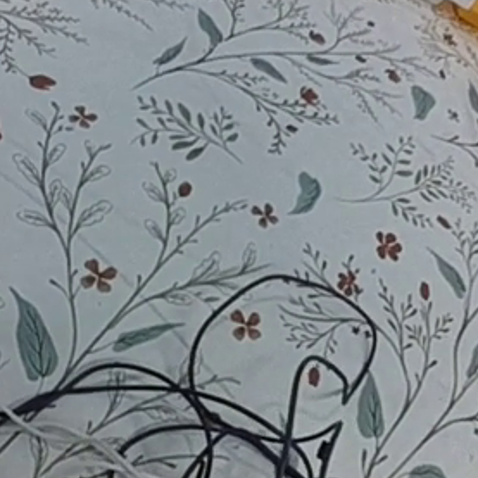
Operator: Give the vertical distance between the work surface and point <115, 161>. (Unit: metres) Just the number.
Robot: 0.000
